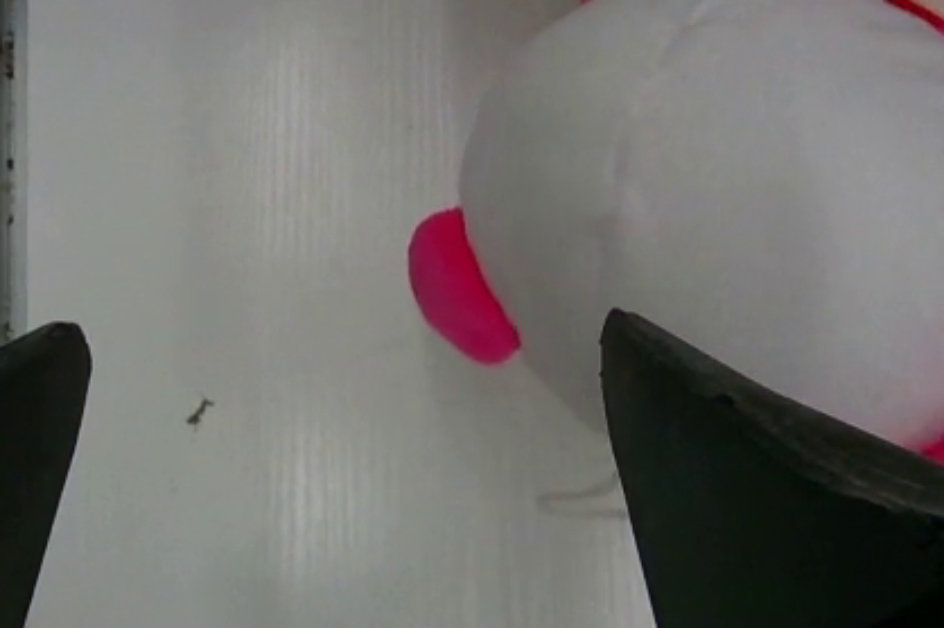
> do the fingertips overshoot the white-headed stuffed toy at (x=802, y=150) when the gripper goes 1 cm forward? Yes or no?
No.
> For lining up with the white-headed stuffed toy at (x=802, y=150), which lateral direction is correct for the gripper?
right
